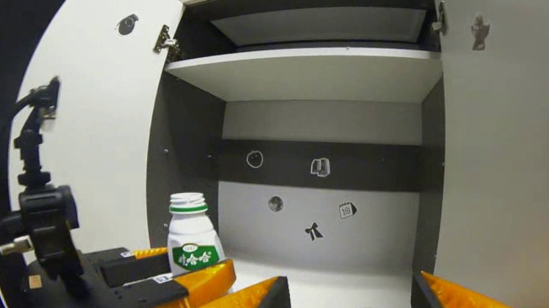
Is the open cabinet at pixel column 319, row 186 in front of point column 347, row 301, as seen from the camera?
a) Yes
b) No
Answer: b
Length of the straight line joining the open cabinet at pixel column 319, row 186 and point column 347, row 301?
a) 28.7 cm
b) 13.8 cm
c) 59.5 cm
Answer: a
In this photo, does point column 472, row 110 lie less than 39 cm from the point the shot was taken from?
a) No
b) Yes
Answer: b
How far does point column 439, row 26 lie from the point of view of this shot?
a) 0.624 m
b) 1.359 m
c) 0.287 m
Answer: c
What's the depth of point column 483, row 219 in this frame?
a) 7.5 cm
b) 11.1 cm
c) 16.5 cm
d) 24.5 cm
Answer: c
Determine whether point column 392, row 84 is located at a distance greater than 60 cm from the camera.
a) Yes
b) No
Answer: b
